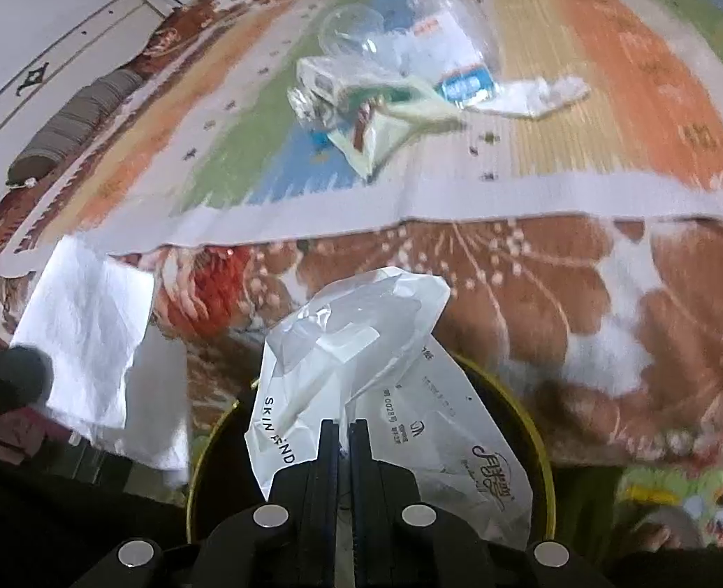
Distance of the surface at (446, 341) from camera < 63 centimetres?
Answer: yes
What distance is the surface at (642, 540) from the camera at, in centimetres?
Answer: 31.9 centimetres
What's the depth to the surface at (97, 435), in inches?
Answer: 4.5 inches
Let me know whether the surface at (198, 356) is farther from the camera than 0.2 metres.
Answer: yes
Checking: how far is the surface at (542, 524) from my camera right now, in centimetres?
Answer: 19.5 centimetres
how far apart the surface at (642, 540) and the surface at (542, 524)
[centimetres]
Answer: 26.1 centimetres
